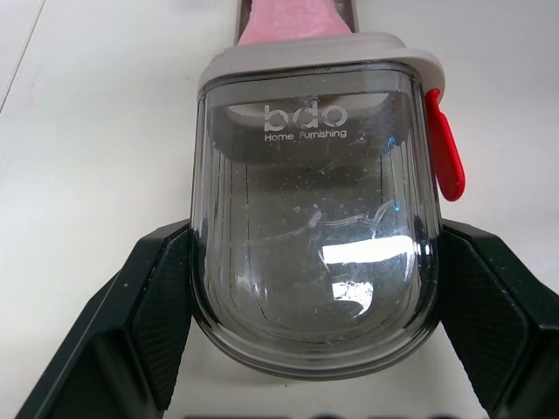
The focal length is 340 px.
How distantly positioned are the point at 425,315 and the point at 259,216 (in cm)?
4.6

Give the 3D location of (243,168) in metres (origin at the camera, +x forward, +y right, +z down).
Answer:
(0.087, -0.010, -0.010)

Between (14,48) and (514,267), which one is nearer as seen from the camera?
(514,267)

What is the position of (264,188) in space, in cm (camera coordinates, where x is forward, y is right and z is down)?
(8.6, -0.5, -0.5)

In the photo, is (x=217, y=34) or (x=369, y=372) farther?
(x=217, y=34)

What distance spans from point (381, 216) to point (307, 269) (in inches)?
0.85

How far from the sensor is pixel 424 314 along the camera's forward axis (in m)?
0.08

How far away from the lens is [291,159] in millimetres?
87

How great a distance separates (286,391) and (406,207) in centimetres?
5.2

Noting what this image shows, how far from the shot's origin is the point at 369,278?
0.08 m

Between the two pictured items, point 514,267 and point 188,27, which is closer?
point 514,267

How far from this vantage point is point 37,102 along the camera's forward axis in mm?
165

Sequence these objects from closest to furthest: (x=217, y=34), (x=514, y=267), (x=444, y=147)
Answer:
(x=514, y=267) → (x=444, y=147) → (x=217, y=34)

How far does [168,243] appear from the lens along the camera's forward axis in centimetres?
7.9

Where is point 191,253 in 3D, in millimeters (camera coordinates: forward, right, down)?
(88, -24, 12)

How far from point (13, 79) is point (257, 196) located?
174 millimetres

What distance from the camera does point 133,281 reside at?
65mm

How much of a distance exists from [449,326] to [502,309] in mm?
25

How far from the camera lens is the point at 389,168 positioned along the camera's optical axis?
0.276 ft

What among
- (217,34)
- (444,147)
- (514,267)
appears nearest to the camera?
(514,267)

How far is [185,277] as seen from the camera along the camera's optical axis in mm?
87

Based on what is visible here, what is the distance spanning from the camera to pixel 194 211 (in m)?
0.09
